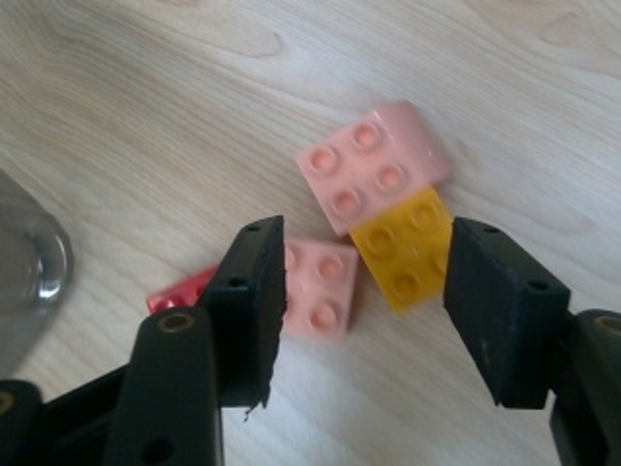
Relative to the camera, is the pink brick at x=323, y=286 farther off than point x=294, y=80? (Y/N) N
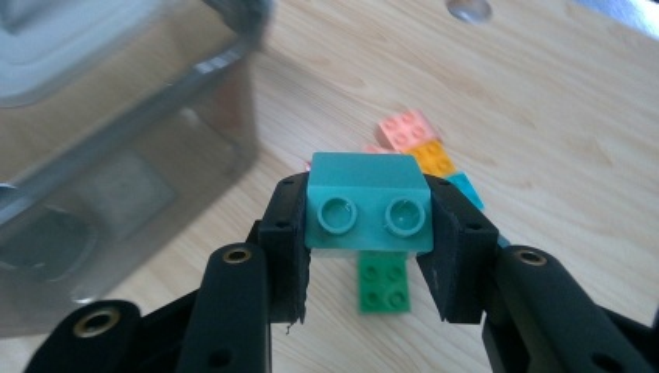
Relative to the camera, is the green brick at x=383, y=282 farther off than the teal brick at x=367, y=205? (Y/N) Y
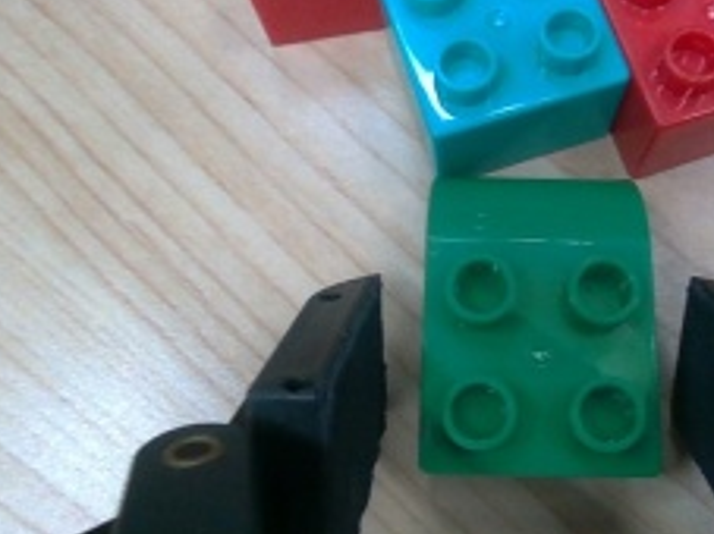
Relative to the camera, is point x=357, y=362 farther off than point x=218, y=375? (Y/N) N
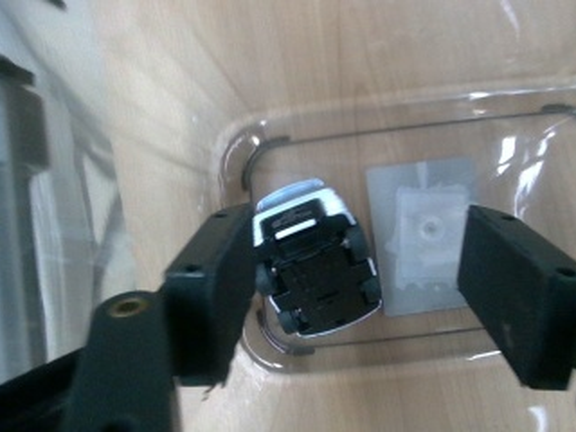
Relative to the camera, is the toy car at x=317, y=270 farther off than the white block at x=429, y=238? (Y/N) N
